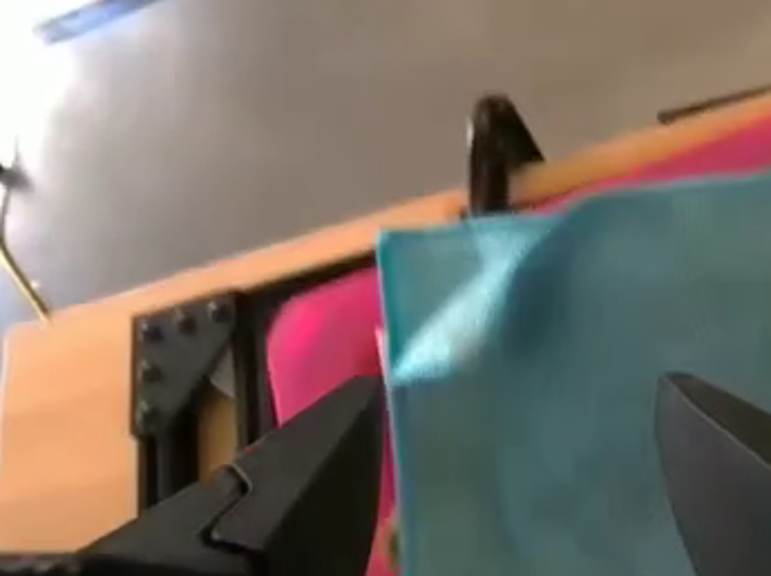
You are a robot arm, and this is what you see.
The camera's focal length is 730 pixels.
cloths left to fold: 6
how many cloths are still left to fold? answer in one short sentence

there are 6 cloths left to fold.

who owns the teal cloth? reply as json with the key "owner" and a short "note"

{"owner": null, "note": "can't tell who owns the cloth from a photo"}

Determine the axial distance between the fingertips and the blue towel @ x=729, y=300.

Approx. 11.4 cm

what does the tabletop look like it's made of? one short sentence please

it looks like it's made of light wood.

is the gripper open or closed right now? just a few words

open, fingers wide apart

